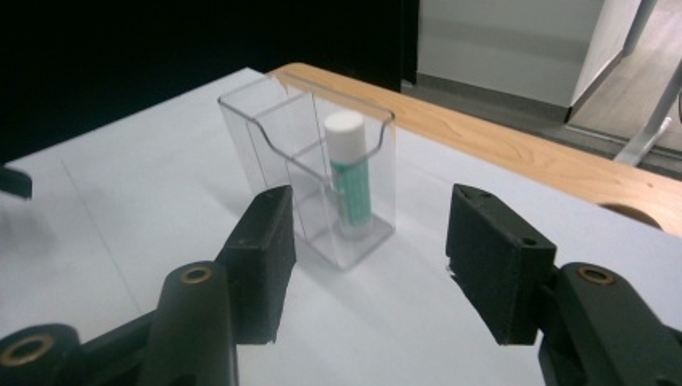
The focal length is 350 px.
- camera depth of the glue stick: 22.2cm
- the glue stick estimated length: 8.3cm
